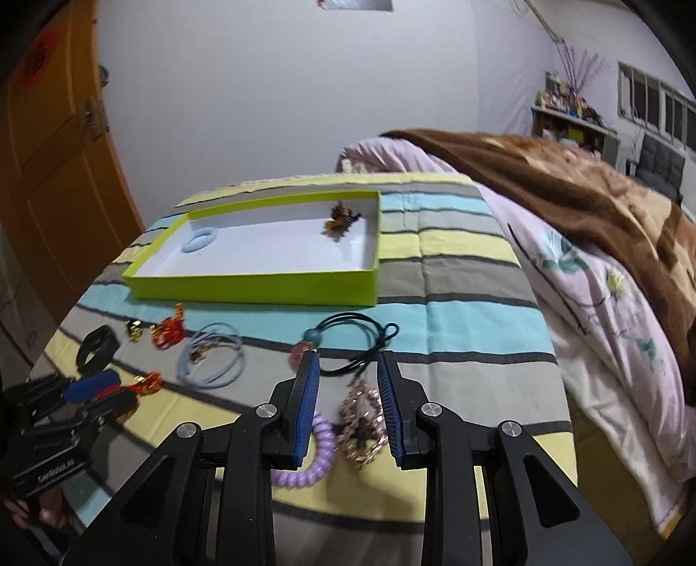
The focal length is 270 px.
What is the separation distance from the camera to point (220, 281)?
7.87 inches

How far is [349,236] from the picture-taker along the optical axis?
27.6cm

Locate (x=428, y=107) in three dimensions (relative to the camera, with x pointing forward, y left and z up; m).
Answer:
(1.244, -0.486, 1.086)

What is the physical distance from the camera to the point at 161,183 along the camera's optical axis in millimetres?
1050

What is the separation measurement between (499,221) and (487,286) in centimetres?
23.6

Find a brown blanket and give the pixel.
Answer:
(566, 187)

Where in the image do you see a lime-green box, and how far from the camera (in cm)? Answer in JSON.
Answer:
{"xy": [261, 288], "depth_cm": 20.0}

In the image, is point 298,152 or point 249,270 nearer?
point 249,270

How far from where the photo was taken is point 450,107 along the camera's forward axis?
127.6 cm

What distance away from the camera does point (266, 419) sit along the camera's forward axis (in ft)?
0.237

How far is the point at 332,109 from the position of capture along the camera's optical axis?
112.9cm

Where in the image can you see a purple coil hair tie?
(313, 457)

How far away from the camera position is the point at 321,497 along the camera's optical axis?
10.5cm

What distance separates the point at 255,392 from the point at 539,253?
383 mm

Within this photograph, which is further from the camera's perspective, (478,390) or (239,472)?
(478,390)

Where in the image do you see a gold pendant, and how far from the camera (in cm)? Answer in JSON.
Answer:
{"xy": [363, 422], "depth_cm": 13.4}

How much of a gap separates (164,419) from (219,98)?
1.343m

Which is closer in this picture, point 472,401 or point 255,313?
point 472,401

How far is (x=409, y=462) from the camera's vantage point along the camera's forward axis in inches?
2.54

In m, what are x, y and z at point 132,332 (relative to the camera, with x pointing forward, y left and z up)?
(0.196, 0.206, -0.039)

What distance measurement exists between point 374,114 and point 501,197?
3.691 feet
